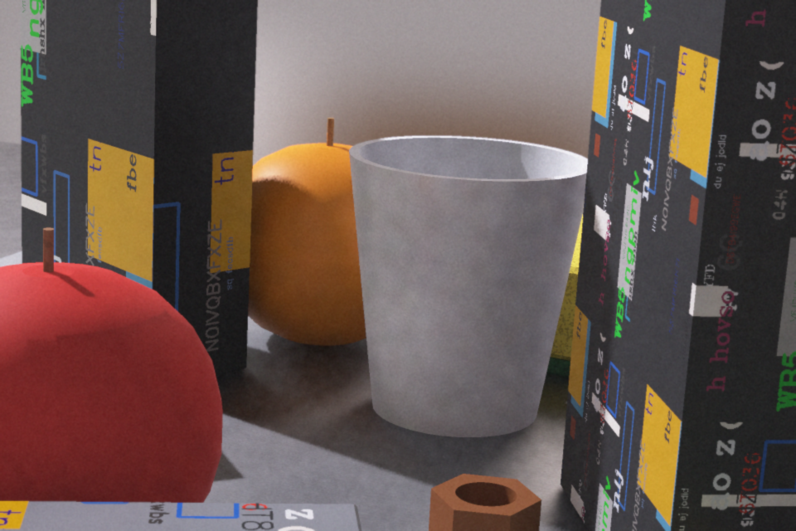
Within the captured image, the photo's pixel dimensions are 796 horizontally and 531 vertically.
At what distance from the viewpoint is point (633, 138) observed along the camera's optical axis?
0.391 meters

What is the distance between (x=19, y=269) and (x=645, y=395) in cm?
15.3

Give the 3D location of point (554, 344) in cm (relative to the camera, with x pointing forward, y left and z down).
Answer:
(55.8, -5.6, 2.8)

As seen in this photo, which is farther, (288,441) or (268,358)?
(268,358)

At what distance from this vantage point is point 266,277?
548mm

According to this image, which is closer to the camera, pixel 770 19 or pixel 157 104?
pixel 770 19

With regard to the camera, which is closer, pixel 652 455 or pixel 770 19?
pixel 770 19

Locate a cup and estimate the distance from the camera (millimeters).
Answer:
(463, 275), 473 millimeters

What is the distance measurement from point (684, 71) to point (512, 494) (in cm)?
12.8

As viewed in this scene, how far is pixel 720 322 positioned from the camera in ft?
1.138

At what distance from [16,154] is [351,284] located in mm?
5338

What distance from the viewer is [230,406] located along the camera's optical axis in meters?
0.511

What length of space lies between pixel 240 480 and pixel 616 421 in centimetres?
11.4

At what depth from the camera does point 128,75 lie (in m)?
0.509

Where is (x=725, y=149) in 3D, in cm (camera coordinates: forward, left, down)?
(33.7, -7.1, -2.5)

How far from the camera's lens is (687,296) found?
0.349m

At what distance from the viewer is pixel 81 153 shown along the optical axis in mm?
538

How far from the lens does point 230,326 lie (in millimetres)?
539
